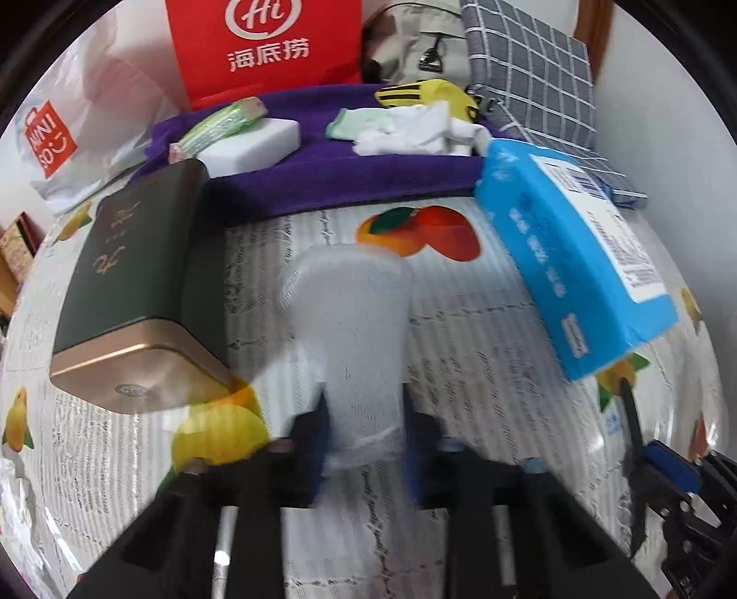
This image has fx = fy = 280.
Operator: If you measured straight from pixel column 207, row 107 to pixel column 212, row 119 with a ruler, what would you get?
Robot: ~12.6 centimetres.
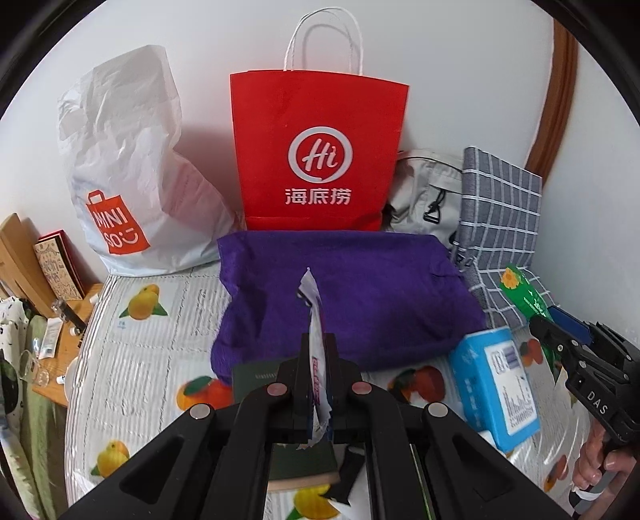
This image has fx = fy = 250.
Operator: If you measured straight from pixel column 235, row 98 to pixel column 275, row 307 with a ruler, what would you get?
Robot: ~27.7 centimetres.
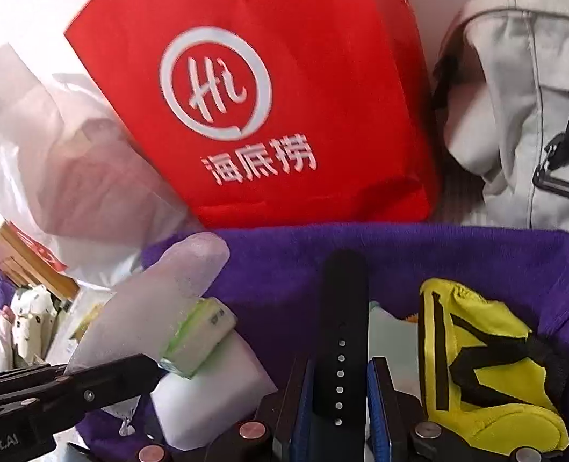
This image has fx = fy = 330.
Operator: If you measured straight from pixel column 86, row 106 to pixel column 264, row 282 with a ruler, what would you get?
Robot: ~30.5 centimetres.
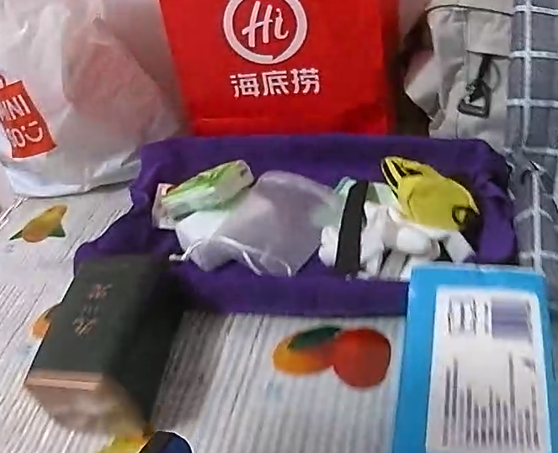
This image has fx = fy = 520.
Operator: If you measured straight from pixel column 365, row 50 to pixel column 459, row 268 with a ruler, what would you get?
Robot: ~26.0 centimetres.
